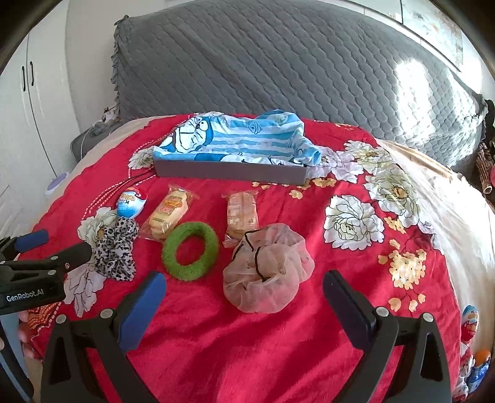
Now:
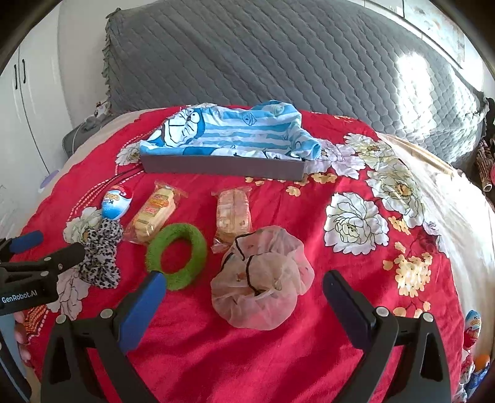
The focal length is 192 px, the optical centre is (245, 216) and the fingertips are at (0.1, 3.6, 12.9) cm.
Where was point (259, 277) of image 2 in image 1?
[266, 264]
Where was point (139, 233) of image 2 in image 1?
[154, 231]
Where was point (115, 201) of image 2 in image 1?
[131, 202]
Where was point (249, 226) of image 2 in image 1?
[256, 224]
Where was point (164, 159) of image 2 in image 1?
[175, 164]
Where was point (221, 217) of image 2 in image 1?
[231, 216]
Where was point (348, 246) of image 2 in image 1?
[346, 243]
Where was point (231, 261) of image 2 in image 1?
[241, 251]
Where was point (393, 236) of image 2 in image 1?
[388, 234]
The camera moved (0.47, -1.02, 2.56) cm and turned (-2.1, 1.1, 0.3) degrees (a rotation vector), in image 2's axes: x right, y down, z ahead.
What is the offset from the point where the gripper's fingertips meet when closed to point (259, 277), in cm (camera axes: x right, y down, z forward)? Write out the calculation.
Match in image 1: (266, 264)
Lens distortion: small
With the camera's turn undone = (266, 264) rotated by (2.1, -1.1, -0.3) degrees = (262, 256)
Disparity in y = 256 - 277 = -21 px
Pixels from centre = 256 - 216 = 40 px
Depth = (focal length × move down - pixels from centre × move ahead) / disparity = (192 × (-1.02) - 40 × 2.56) / (-21) = (-195.84 - 102.4) / (-21) = -298.24 / (-21) = 14.2 cm
Right of the camera ≈ 1.0 cm
Down from the camera ≈ 4.7 cm
Offset = (right, down, depth) - fingertips = (1.0, 4.7, 14.2) - (0.1, 3.6, 12.9) = (0.9, 1.1, 1.3) cm
Between the fingers? maybe
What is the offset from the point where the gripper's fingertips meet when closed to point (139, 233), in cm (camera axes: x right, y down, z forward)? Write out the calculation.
Match in image 1: (154, 231)
Lens distortion: too large to triangulate
Depth by eye ≈ 20.5 cm
Right of the camera ≈ -12.8 cm
Down from the camera ≈ 2.1 cm
Offset = (right, down, depth) - fingertips = (-12.8, 2.1, 20.5) - (0.1, 3.6, 12.9) = (-12.9, -1.5, 7.6) cm
Between the fingers? no
